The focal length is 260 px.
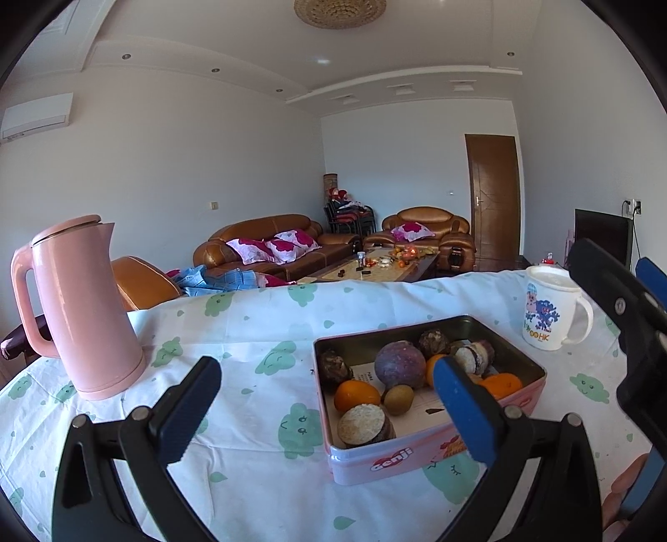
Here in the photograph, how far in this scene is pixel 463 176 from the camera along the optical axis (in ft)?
11.420

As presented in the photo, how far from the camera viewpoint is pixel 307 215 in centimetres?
416.7

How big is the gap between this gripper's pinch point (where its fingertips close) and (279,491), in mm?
122

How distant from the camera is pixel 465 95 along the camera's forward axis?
9.338 feet

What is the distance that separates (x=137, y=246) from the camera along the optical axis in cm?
192.9

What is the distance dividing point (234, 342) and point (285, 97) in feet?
14.125

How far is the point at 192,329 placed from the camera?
348 mm

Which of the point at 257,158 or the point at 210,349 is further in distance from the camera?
the point at 257,158

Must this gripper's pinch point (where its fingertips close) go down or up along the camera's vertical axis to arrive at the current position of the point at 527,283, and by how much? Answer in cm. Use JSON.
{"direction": "up", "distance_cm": 3.7}

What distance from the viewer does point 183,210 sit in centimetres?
233.9

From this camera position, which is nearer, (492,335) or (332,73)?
(492,335)

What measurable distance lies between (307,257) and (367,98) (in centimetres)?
306.9

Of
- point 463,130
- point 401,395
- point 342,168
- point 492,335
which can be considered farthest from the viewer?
point 342,168

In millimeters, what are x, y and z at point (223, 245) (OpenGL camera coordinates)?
(-1054, 410, -2446)

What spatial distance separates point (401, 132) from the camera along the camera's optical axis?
12.169 ft

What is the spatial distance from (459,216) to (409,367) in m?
4.121

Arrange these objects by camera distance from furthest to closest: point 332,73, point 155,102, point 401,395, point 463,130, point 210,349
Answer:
point 463,130 > point 332,73 > point 155,102 > point 210,349 > point 401,395

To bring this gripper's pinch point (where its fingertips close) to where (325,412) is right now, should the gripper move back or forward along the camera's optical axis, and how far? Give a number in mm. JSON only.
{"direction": "forward", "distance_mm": 41}

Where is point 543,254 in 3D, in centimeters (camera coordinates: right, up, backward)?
(287.5, 41.5, -244.7)

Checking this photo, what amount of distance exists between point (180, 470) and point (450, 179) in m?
4.497

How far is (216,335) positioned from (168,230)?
2.448m

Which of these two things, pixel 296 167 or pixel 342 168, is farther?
pixel 342 168

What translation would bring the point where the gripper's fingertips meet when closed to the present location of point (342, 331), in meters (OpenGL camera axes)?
(0.022, -0.028, -0.214)

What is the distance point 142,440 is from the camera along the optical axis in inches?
1.85

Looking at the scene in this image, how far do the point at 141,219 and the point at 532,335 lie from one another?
108.28 inches

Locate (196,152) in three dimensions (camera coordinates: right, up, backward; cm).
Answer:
(-147.1, 150.5, -234.2)

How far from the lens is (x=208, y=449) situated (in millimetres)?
175
